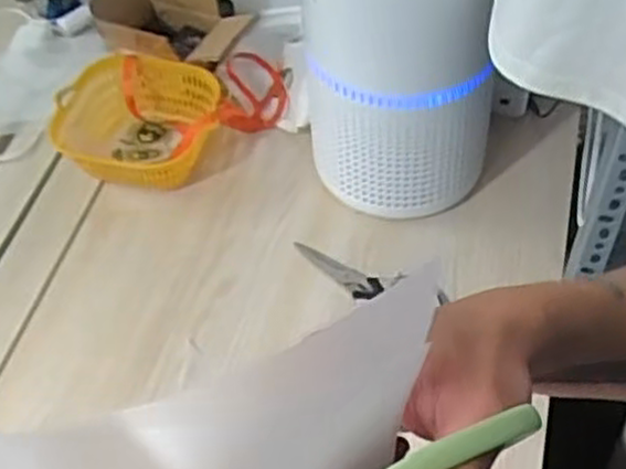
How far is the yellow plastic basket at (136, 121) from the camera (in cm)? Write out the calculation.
Edges: (49, 123), (217, 123)
Real span ≈ 19.1 cm
Apparent span = 217 - 49 = 168 px
Focal length ≈ 830 px
Depth = focal length × real span / apparent span = 830 × 19.1 / 168 = 94.4 cm
